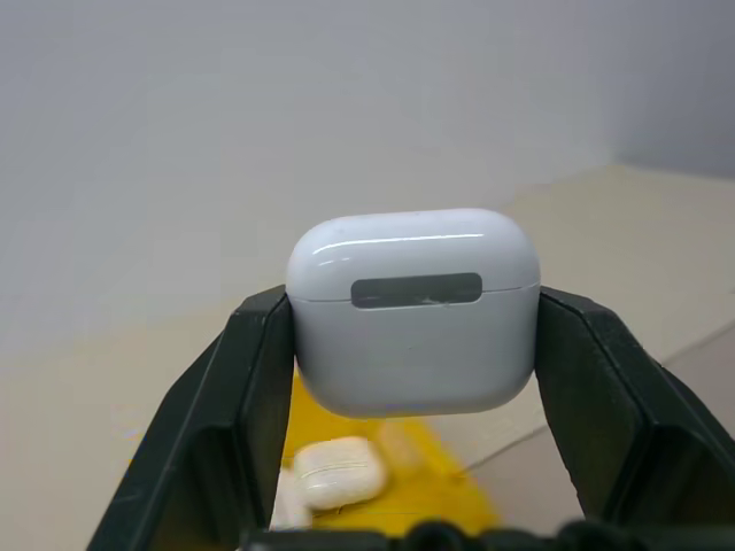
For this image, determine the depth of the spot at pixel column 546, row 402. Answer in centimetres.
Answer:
about 8.7 centimetres
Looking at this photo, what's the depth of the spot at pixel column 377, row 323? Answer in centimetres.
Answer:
about 8.7 centimetres
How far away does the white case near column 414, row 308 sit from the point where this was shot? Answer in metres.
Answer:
about 0.087 metres
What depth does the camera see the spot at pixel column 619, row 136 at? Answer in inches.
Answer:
about 32.0 inches
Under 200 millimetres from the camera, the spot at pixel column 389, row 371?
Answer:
yes
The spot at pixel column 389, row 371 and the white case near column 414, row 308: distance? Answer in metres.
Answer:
about 0.014 metres
